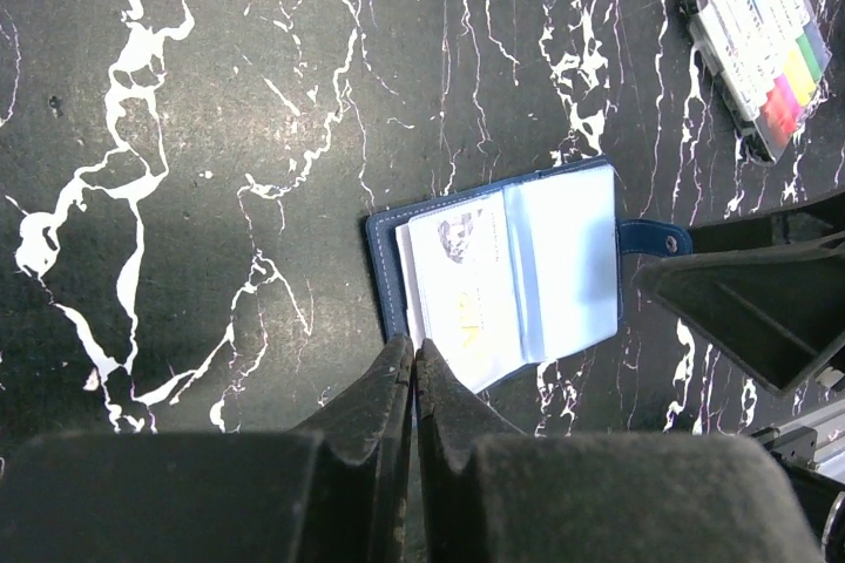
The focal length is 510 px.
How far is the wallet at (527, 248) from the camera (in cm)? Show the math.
True span ≈ 9.8 cm
Opposite edges: (510, 178), (555, 358)
Span in pixels = sqrt((555 - 510)^2 + (358 - 178)^2) = 186 px
Distance = focal length * true span / span in pixels = 510 * 9.8 / 186 = 26.9 cm
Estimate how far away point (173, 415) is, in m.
0.191
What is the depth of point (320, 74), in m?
0.200
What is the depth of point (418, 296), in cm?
22.5
